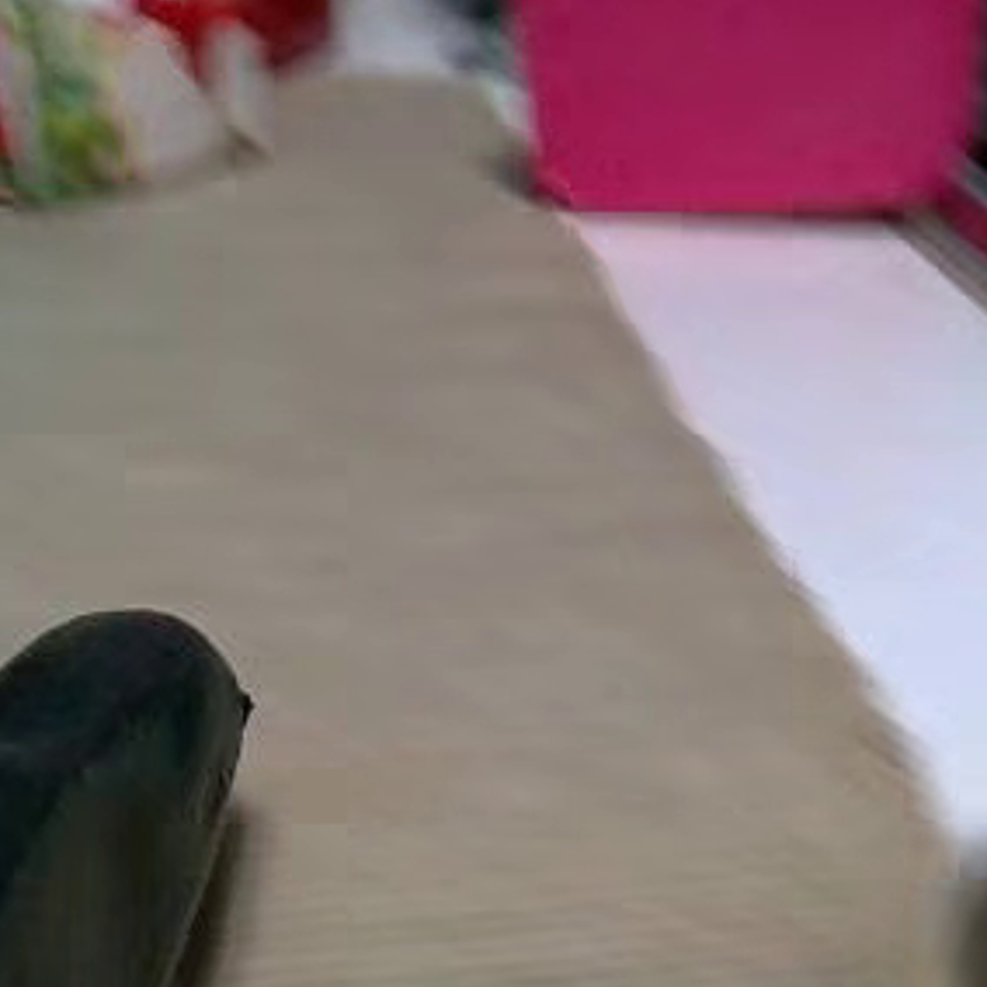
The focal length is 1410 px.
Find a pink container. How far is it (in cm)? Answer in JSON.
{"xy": [745, 43], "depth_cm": 28.4}
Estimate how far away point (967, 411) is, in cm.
21.2
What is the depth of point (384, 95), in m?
0.41
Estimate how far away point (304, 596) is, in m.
0.16
